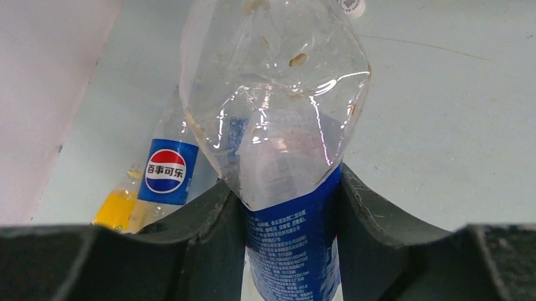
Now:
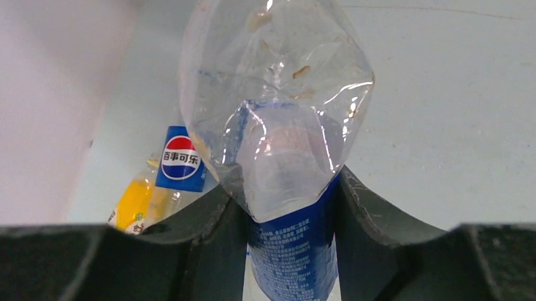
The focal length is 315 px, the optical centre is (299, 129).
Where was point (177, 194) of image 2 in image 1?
[160, 207]
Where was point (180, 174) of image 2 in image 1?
[164, 187]
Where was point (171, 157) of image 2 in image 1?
[156, 170]
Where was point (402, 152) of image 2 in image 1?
[383, 174]
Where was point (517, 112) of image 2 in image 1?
[485, 143]
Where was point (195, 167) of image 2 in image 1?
[180, 181]
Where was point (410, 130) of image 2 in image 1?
[391, 153]
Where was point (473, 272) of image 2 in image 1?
on the gripper
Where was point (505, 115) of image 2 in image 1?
[475, 145]
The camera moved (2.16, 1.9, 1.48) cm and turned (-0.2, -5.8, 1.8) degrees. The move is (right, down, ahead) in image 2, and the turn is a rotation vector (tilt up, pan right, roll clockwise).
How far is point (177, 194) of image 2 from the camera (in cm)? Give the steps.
Match in image 1: (160, 207)
Lens distortion: small
With the camera's turn undone = (160, 207) rotated by (0.2, 5.8, -1.8) degrees = (199, 207)
Parallax in x = 199 - 177 = 22 px
Pixels from centre = 199 - 299 = -100 px
Depth = (focal length · move right - pixels from centre · move ahead) / parallax = (315 · 2.16 - (-100) · 1.48) / 22 = (680.4 - (-148)) / 22 = 828.4 / 22 = 37.7 cm
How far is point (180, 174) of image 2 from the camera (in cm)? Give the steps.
Match in image 1: (164, 187)
Lens distortion: small
With the camera's turn undone = (164, 187) rotated by (0.2, 5.8, -1.8) degrees = (202, 187)
Parallax in x = 202 - 180 = 22 px
Pixels from centre = 202 - 299 = -97 px
Depth = (focal length · move right - pixels from centre · move ahead) / parallax = (315 · 2.16 - (-97) · 1.48) / 22 = (680.4 - (-143.56)) / 22 = 823.96 / 22 = 37.5 cm
